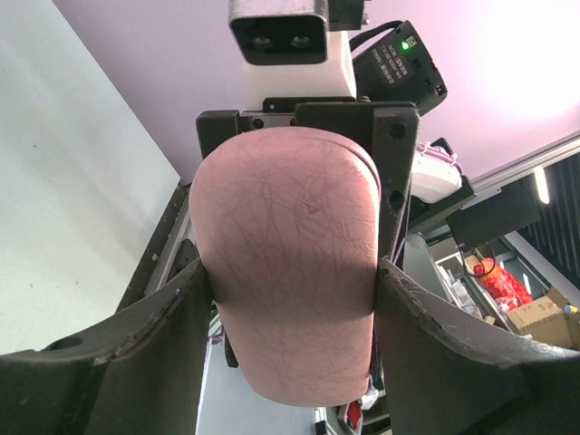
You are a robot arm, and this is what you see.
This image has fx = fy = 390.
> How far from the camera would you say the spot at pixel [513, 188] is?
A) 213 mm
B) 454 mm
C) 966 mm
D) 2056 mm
C
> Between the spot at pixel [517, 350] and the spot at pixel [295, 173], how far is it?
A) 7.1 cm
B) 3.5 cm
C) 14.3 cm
A
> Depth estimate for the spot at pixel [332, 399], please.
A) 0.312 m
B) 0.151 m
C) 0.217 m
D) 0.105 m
B
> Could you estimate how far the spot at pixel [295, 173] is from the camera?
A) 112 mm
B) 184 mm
A
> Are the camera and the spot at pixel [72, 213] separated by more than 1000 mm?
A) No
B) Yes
A
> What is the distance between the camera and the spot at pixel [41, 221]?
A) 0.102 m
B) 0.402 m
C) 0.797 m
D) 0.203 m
B
